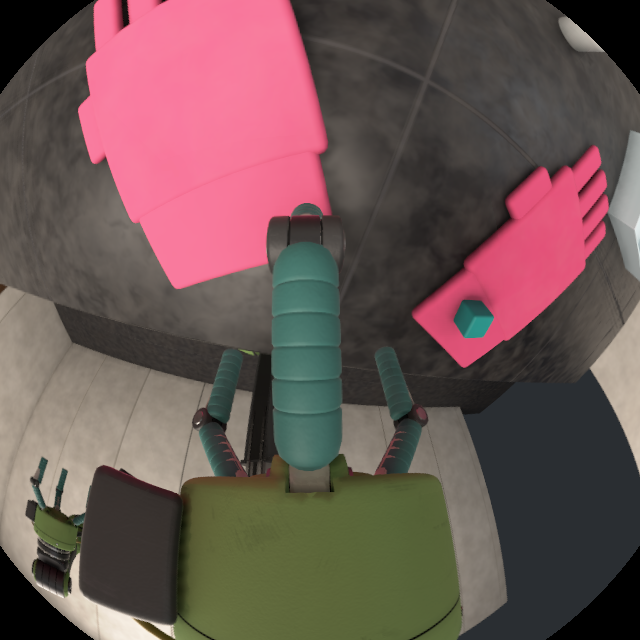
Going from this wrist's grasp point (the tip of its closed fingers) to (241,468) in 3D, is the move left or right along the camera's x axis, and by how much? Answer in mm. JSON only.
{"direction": "left", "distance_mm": 27}

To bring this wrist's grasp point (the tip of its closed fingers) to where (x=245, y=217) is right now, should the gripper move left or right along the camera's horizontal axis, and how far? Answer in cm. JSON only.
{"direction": "left", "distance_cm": 6.2}

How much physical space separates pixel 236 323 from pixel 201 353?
4.976ft

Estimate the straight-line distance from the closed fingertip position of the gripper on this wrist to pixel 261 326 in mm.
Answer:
193

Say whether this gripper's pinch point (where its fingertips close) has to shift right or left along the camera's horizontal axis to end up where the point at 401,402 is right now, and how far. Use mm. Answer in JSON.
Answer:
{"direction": "right", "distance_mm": 51}

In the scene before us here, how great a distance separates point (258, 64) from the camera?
0.338ft

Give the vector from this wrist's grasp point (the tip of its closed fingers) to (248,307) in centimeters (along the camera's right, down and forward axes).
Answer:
(-8.4, -1.6, 15.7)

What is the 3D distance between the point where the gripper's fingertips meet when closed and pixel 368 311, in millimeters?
184

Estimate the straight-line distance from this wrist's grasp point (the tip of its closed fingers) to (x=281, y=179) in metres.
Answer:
0.13

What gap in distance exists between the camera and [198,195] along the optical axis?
0.18 m

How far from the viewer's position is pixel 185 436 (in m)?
1.43

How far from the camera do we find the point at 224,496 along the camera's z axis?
0.111 feet

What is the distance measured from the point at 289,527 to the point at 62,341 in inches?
113.24

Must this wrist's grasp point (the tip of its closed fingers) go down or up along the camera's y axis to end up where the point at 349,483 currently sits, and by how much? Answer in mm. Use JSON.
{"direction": "down", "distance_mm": 30}

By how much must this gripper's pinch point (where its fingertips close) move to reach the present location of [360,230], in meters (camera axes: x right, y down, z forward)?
(0.049, -0.093, 0.098)

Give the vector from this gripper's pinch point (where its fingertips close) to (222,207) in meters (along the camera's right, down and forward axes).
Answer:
(-0.083, -0.104, 0.056)

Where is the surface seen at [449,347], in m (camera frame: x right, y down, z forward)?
(0.203, 0.043, 0.330)

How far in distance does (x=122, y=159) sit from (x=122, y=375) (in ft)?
7.26

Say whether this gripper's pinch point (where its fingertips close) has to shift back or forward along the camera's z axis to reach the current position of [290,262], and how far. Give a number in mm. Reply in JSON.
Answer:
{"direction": "back", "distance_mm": 90}

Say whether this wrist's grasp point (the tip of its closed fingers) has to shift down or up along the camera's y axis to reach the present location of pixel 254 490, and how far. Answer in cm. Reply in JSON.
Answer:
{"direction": "down", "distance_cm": 3.1}
